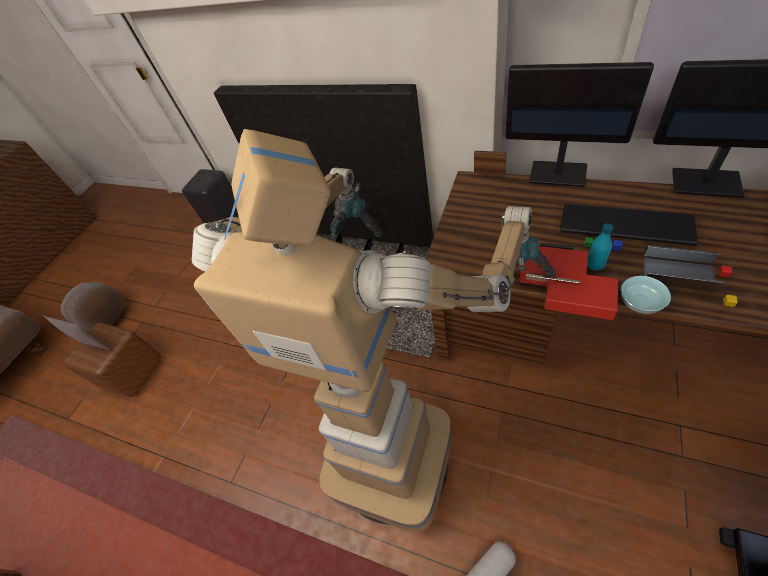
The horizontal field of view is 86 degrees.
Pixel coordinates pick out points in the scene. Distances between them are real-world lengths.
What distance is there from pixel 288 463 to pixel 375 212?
152.6 centimetres

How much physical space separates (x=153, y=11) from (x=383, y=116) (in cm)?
129.8

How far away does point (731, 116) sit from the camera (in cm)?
147.1

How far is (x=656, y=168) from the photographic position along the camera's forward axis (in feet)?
7.15

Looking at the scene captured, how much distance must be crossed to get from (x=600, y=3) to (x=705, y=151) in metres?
0.91

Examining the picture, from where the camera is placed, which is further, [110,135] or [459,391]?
[110,135]

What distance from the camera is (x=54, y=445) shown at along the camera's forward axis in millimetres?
2339

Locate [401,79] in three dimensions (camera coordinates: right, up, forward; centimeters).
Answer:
(8.3, 98.9, 195.8)

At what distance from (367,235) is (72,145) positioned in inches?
119.50

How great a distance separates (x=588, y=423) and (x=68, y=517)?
2.59 m

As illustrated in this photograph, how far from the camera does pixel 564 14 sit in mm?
1784

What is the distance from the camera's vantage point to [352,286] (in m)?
0.80

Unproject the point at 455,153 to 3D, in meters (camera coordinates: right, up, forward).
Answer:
(0.378, 0.710, 2.181)

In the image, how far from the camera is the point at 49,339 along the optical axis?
2883 millimetres

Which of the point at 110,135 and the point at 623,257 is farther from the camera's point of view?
the point at 110,135

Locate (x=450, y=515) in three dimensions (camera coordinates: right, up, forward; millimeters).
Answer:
(289, -990, 1798)

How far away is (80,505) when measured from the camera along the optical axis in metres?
2.09

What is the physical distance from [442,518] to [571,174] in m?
1.64

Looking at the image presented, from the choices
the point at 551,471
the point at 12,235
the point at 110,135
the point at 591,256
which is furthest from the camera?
the point at 110,135

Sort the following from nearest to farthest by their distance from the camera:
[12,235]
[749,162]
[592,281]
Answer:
1. [592,281]
2. [749,162]
3. [12,235]

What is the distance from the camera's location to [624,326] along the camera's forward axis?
2198 millimetres

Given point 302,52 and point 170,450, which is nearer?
point 302,52

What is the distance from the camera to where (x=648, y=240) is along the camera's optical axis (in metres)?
1.59
